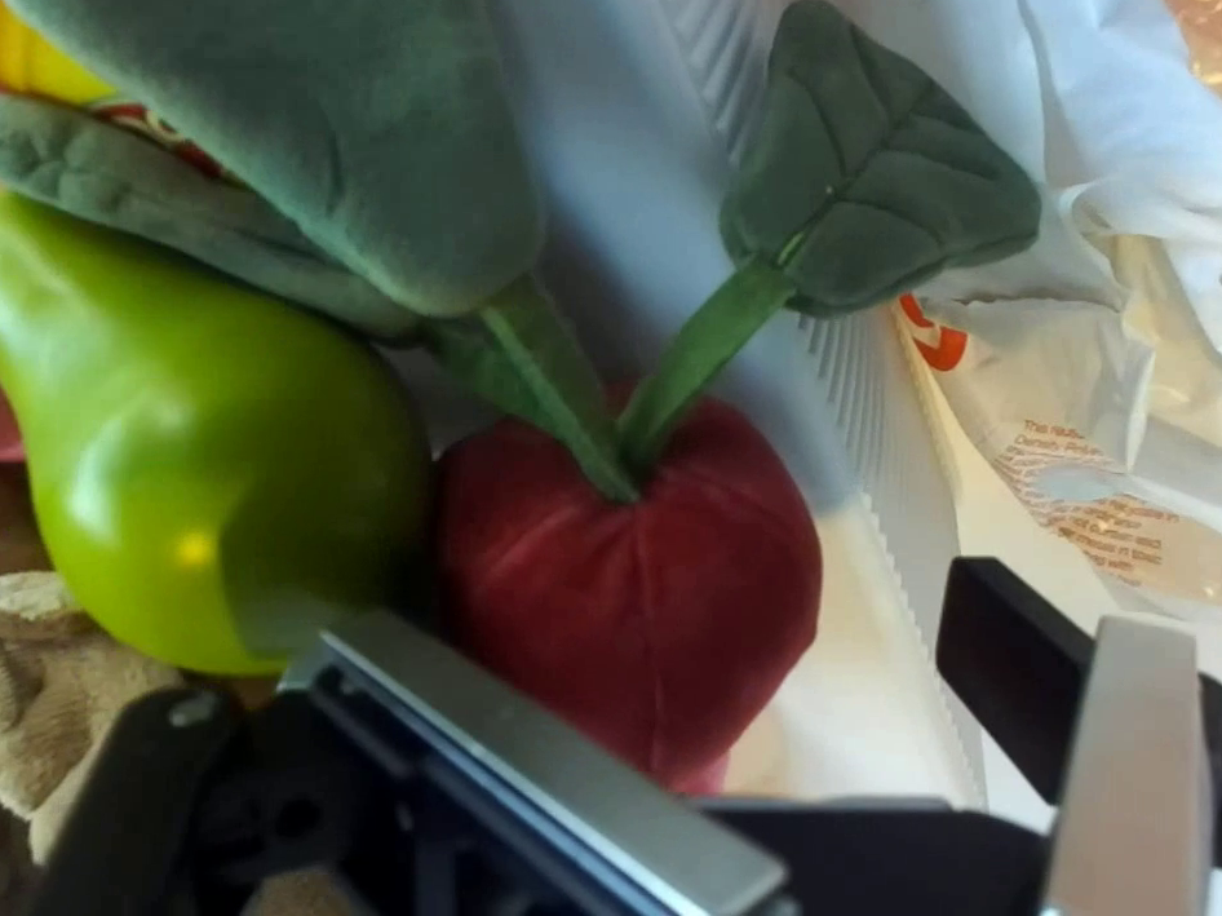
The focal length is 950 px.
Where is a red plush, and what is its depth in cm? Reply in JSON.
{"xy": [636, 594], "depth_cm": 13.8}
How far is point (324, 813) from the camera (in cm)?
11.1
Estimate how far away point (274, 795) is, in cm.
10.7
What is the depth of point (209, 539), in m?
0.13
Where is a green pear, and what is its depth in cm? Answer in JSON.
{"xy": [193, 438], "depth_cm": 13.1}
